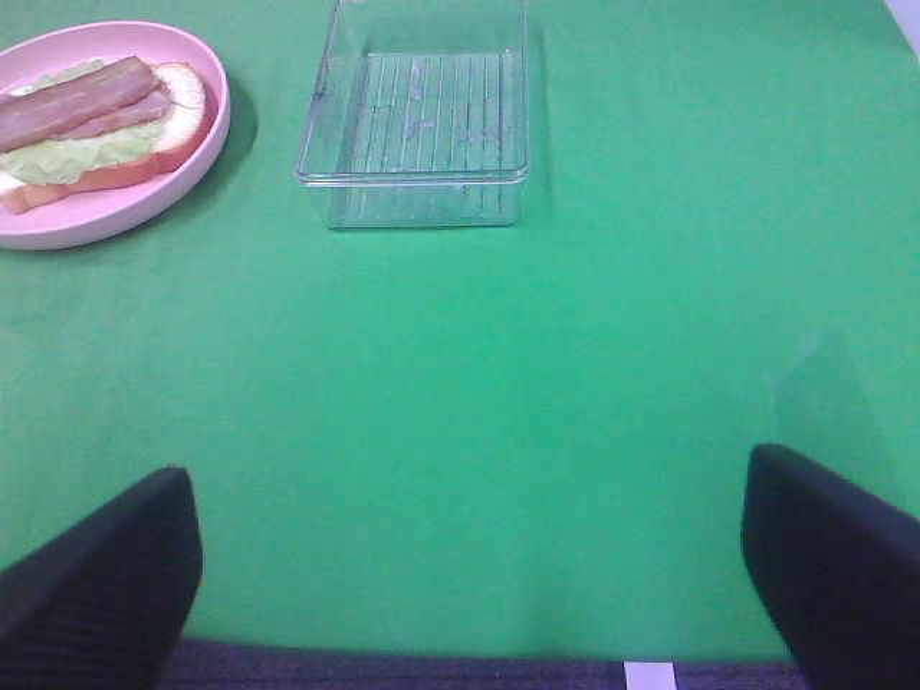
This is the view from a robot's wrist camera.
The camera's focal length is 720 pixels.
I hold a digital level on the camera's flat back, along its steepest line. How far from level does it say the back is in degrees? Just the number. 33
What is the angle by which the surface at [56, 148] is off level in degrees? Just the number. 3
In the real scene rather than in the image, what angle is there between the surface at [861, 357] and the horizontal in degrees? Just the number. 0
